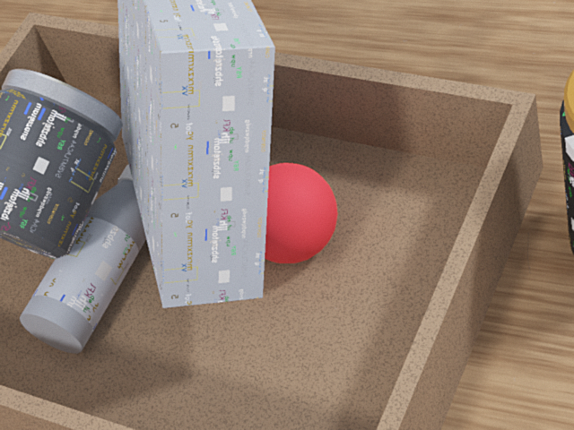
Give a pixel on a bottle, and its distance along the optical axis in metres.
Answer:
(88,270), 0.786 metres

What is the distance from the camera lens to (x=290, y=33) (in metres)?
0.942

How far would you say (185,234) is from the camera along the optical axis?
677 mm

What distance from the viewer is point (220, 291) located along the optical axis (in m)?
0.706

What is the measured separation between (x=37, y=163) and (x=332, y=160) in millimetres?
218

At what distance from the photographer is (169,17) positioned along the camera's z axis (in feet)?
2.123

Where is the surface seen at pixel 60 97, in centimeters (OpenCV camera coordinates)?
(-14.3, -7.4, 74.9)

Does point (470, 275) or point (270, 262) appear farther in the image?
point (270, 262)

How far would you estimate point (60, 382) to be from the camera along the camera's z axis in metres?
0.790

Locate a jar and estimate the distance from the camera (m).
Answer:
(50, 160), 0.741 m

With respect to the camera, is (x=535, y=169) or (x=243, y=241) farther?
(x=535, y=169)

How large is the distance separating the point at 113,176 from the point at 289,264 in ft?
0.557

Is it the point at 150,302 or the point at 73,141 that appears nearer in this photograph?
the point at 73,141

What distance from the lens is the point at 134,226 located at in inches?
31.99

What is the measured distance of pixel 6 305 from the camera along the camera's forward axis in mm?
840

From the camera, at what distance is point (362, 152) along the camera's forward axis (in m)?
0.848

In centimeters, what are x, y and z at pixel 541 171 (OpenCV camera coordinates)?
(17.2, -2.9, 80.4)

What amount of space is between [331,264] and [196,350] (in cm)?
10.6

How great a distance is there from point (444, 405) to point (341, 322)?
9.6 cm
